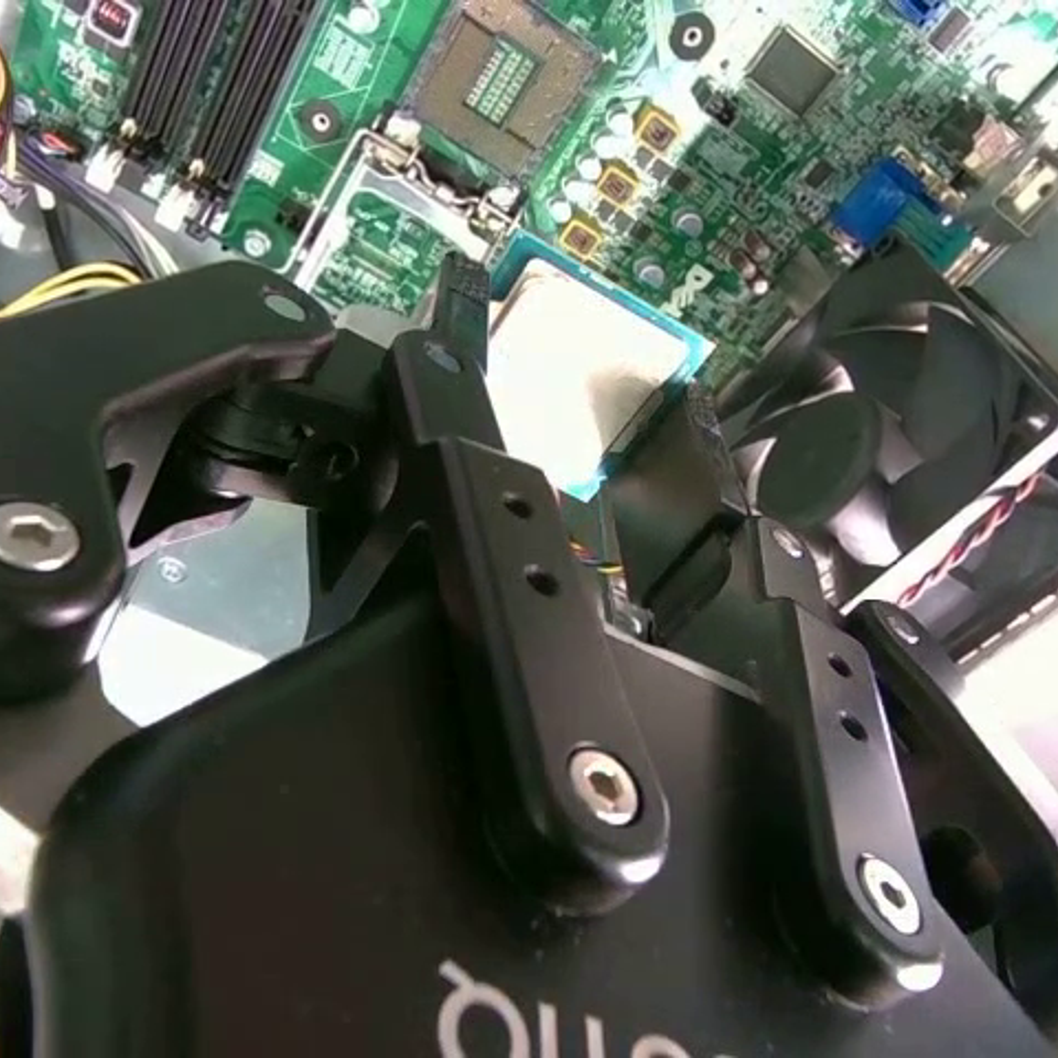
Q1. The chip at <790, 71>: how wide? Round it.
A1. 2 cm, roughly.

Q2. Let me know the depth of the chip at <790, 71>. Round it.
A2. The chip at <790, 71> sits about 24 cm away.

